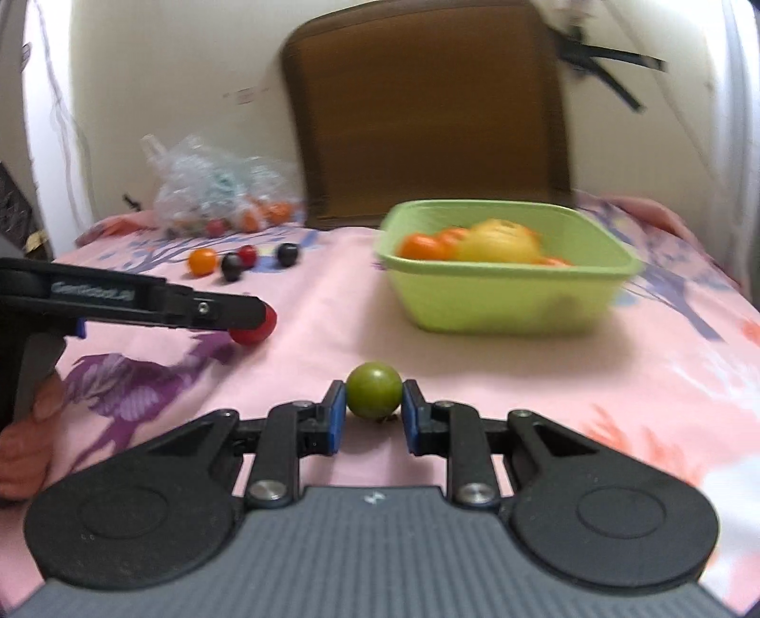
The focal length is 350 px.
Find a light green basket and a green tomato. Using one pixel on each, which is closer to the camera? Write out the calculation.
Light green basket: at (503, 299), depth ≈ 18.9 cm
Green tomato: at (373, 389), depth ≈ 12.8 cm
Compare the depths: 12.8 < 18.9
Closer to the camera: green tomato
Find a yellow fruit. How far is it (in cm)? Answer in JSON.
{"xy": [499, 242], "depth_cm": 20.7}
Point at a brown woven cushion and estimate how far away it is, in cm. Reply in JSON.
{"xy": [427, 110], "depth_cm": 40.9}
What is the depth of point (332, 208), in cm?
51.5
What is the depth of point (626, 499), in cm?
4.4
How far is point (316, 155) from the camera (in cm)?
48.9
